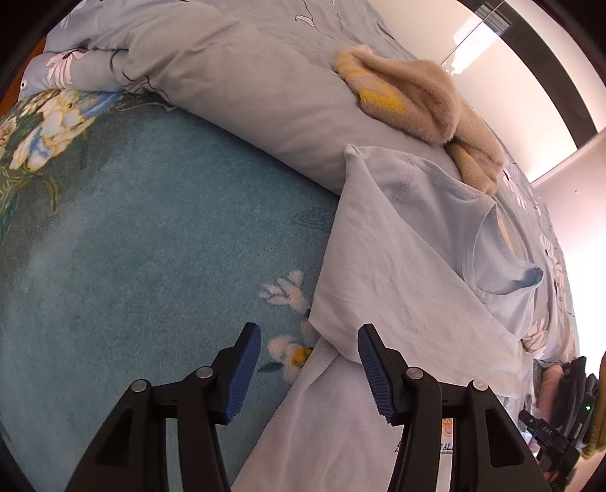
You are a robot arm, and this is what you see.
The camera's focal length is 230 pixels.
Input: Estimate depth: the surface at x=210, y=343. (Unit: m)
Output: 0.126 m from the camera.
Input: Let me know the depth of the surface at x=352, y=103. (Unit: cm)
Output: Roughly 17.1 cm from the viewpoint.
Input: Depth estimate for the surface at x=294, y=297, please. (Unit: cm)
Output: 15.5 cm, roughly.
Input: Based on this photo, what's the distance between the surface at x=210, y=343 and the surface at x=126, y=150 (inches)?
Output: 7.2 in
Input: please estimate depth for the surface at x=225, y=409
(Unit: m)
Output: The surface at x=225, y=409 sits about 0.061 m away.
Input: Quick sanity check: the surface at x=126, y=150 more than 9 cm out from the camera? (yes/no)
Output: yes
